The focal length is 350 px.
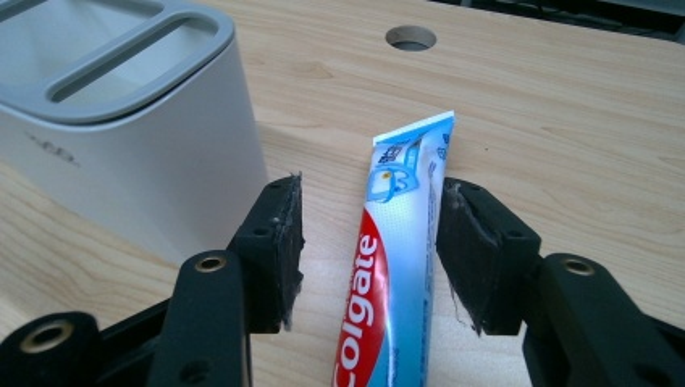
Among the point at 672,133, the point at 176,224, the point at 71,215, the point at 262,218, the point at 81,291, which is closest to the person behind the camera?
the point at 262,218

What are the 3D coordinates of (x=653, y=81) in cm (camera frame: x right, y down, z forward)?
(26.1, -9.4, 29.2)

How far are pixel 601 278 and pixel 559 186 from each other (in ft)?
0.62

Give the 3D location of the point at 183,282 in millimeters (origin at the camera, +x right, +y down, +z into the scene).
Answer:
(-29, 16, 63)

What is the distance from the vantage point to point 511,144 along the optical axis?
25.1 centimetres

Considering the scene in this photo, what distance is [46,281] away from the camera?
194 millimetres

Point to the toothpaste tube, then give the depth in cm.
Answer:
[391,258], 15.8 cm

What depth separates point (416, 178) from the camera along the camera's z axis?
188 mm

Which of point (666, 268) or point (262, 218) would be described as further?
point (666, 268)

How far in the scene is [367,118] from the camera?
270 mm

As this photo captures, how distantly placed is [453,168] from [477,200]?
0.517ft

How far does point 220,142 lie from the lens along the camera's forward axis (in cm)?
14.5

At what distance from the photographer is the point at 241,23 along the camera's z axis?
36.7 cm

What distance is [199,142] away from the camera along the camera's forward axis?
0.438ft

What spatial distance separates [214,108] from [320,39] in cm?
24.2

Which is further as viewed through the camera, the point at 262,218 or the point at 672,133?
the point at 672,133

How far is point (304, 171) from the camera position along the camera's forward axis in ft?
0.78

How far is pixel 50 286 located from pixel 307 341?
147 mm
